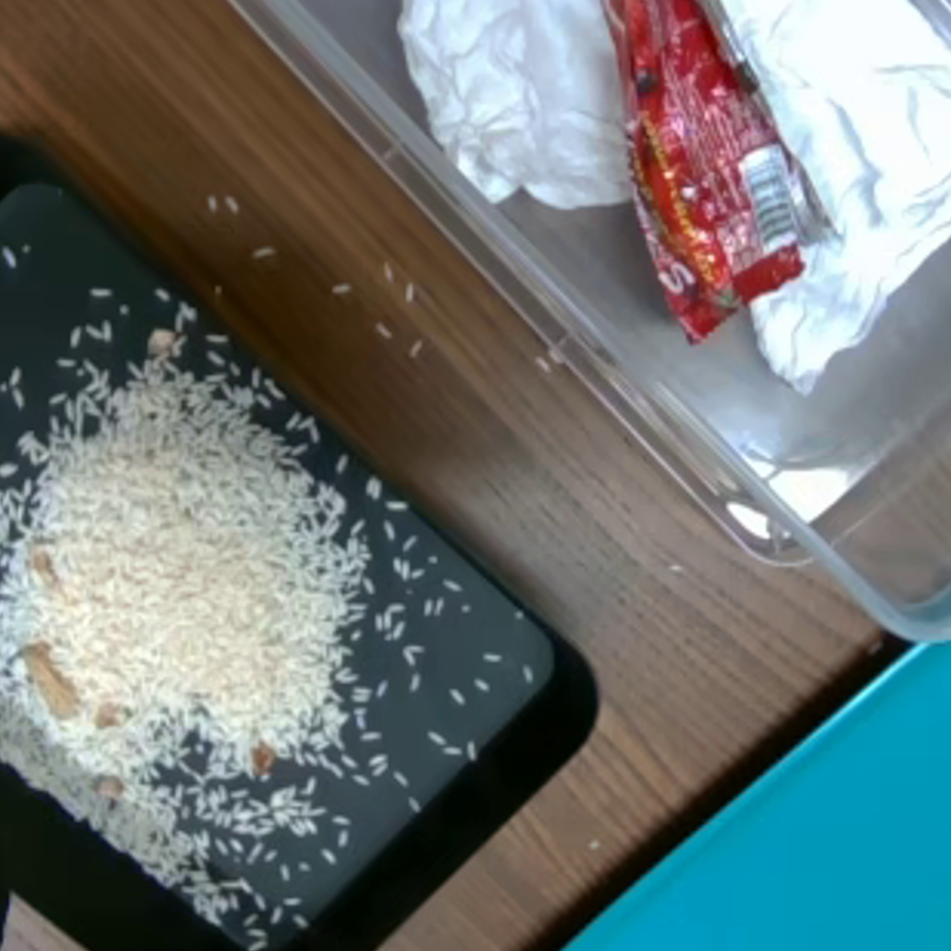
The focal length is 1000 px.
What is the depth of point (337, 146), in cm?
33.6
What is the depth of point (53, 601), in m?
0.350
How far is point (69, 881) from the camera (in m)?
0.357
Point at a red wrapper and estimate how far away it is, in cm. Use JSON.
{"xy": [721, 201], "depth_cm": 31.7}
